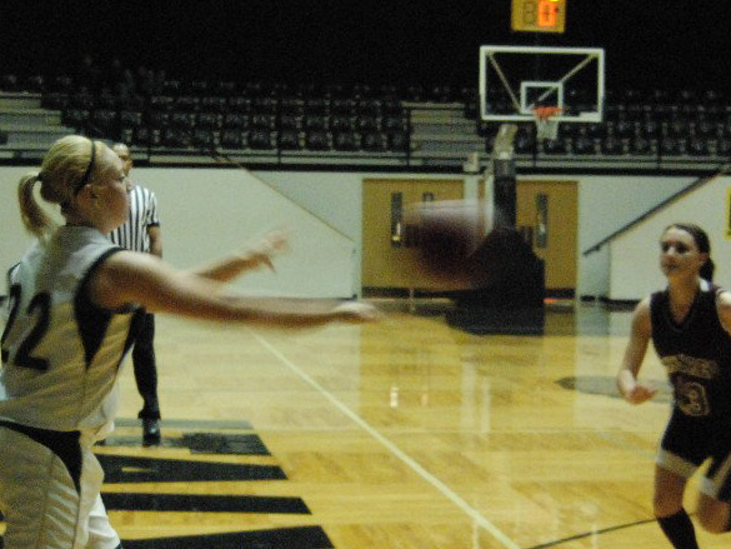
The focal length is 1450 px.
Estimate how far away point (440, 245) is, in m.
5.207
